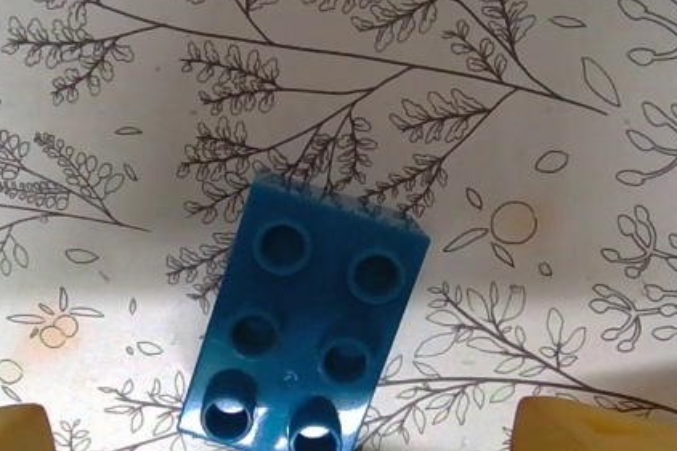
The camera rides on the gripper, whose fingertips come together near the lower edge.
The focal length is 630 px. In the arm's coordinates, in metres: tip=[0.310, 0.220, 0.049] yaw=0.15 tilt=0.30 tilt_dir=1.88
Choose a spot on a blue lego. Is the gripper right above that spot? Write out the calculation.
Blue lego: pixel (304, 325)
Going straight down, the gripper lands at: (287, 373)
Offset right in the image ~ 0.003 m
Offset up in the image ~ 0.010 m
Image right, in the arm's axes = (cos(yaw), sin(yaw)) = (cos(0.15), sin(0.15)) = (0.989, 0.149)
Image up, in the arm's axes = (-sin(yaw), cos(yaw)) = (-0.149, 0.989)
Move = offset right * image right + offset up * image up = 0.003 * (0.989, 0.149) + 0.010 * (-0.149, 0.989) = (0.001, 0.010) m
New position = tip + move = (0.310, 0.220) + (0.001, 0.010) = (0.311, 0.230) m
Length of the move = sqrt(0.001**2 + 0.010**2) = 0.010 m
Lined up (within 0.02 m)? 0.010 < 0.02, so yes
